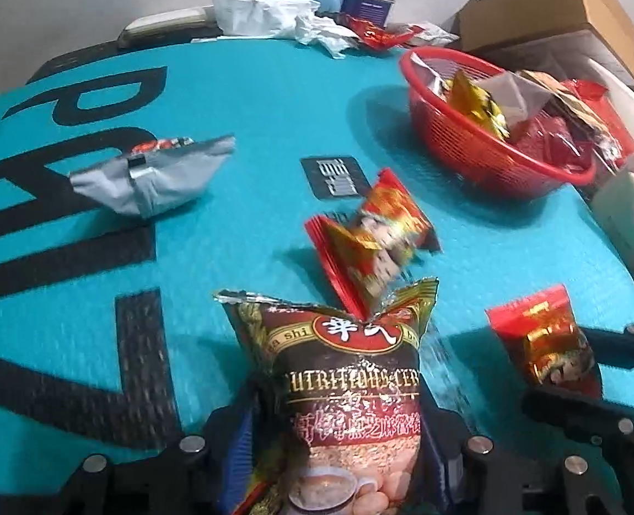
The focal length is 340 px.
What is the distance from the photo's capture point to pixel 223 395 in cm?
12.2

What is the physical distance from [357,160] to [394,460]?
185 millimetres

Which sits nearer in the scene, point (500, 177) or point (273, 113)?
point (500, 177)

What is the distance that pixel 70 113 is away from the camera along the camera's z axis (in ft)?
0.67

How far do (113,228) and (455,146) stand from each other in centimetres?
21.0

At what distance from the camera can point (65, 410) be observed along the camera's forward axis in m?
0.10

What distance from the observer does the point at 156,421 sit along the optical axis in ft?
0.36

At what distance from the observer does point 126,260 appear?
146 millimetres

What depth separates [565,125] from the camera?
0.19 metres

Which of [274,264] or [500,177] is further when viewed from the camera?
[500,177]

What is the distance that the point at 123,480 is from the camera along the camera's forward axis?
5.8 centimetres

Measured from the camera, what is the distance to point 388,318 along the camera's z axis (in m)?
0.10

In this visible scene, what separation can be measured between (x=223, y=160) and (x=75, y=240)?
0.09m

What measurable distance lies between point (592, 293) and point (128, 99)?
0.40 metres

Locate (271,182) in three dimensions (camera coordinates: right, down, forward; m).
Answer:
(-0.026, -0.043, 0.191)

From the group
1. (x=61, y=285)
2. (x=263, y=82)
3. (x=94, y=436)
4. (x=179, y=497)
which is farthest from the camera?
(x=263, y=82)

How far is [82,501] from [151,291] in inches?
4.11

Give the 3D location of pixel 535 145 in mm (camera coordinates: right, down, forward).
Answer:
(147, -81, 189)

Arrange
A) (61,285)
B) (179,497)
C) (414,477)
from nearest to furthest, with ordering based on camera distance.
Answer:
(179,497), (414,477), (61,285)

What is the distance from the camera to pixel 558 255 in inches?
8.28

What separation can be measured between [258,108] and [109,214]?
133 mm

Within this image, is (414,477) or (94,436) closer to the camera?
(414,477)

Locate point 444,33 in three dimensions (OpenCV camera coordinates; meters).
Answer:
(0.173, -0.326, 0.381)
